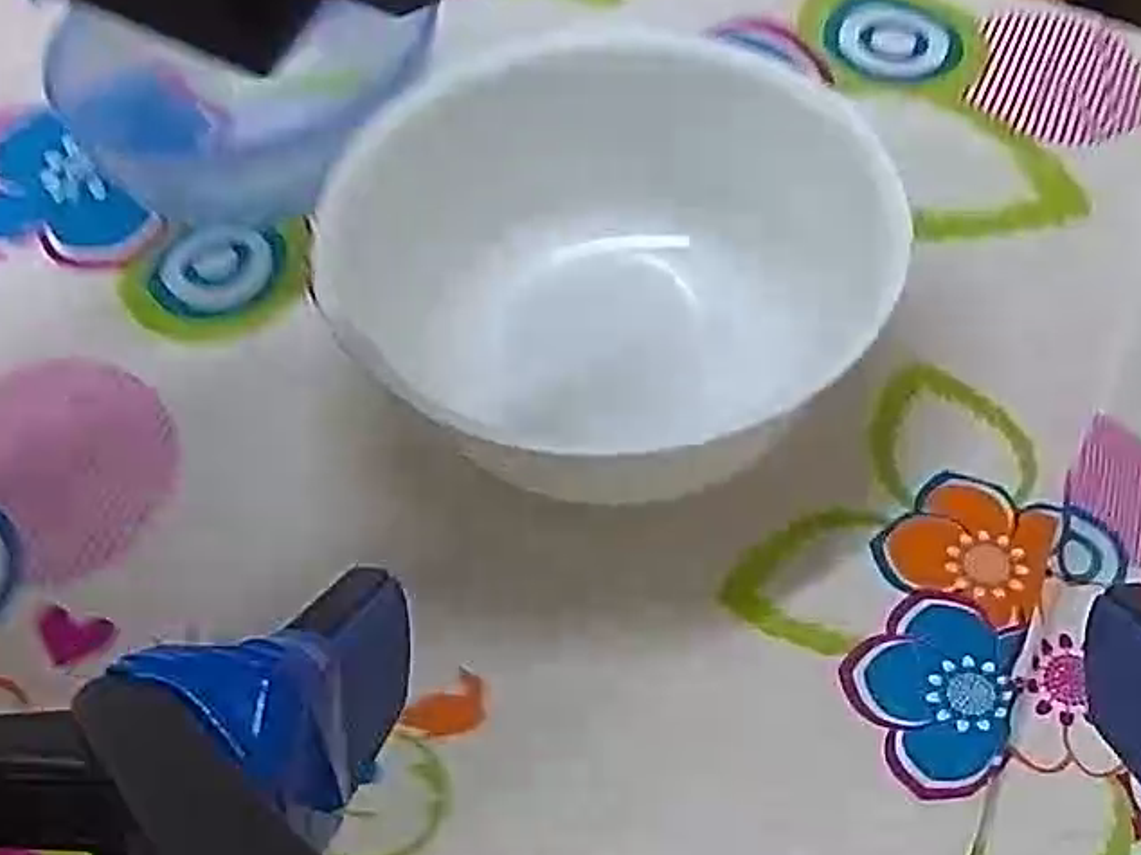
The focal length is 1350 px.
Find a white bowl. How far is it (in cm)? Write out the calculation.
Position in the image: (605, 256)
Edges: (435, 420), (787, 69)
Apparent size = √((787 - 435)² + (420 - 69)²) = 497 px
Actual size ≈ 10.5 cm
Distance = focal length · actual size / apparent size = 1350 · 10.5 / 497 = 28.5 cm
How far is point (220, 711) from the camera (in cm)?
9.2
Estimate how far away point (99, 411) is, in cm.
27.4
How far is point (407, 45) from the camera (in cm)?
29.8
